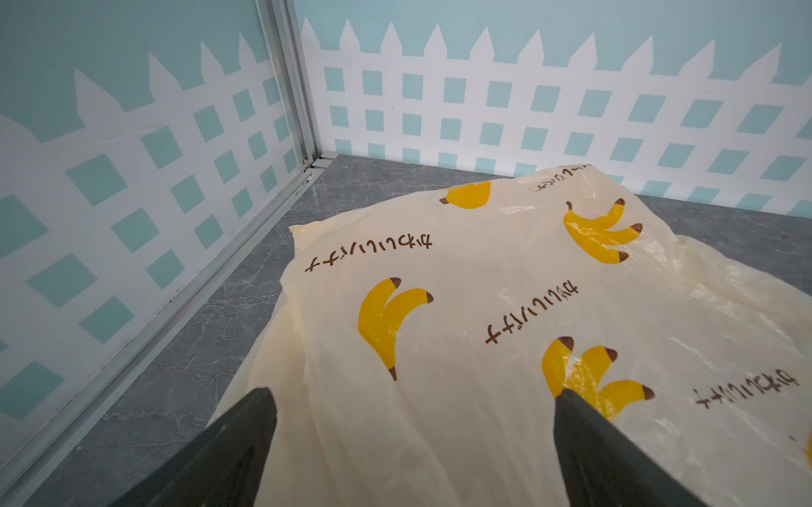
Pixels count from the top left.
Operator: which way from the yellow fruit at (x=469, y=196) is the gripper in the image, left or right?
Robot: left
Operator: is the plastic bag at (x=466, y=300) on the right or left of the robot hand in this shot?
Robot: right
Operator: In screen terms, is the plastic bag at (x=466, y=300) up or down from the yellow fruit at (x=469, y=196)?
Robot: down
